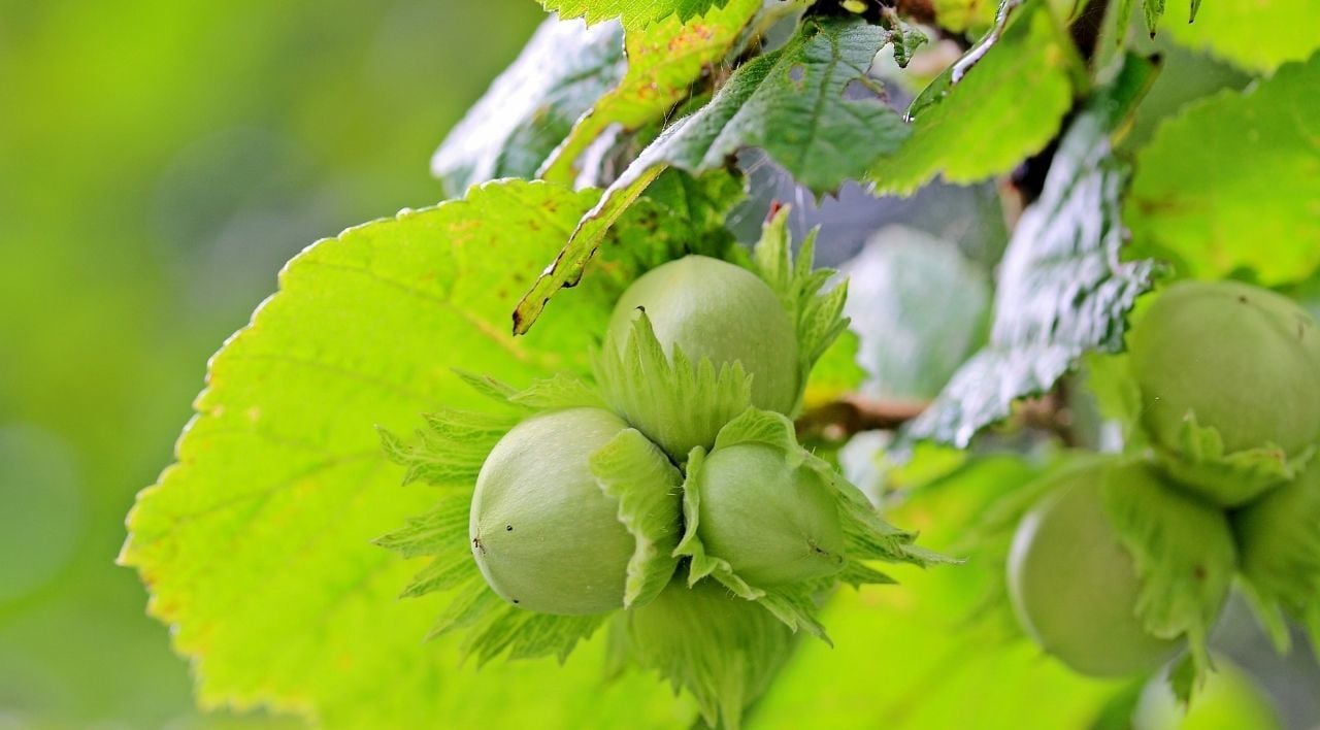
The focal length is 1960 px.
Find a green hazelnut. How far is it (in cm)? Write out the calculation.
Location: (1080, 581)
Opposite edges: (1048, 478), (1112, 673)
Apparent size = √((1112 - 1048)² + (673 - 478)²) = 205 px
True size ≈ 1.9 cm
Depth = focal length · true size / apparent size = 1960 · 1.9 / 205 = 18.2 cm
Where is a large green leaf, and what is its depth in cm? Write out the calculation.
Location: (339, 490)
Opposite edges: (296, 707), (442, 205)
Apparent size = √((442 - 296)² + (707 - 205)²) = 523 px
True size ≈ 5.0 cm
Depth = focal length · true size / apparent size = 1960 · 5.0 / 523 = 18.7 cm
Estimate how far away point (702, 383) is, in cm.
15.6
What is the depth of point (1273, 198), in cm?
20.1
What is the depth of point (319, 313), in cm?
17.7
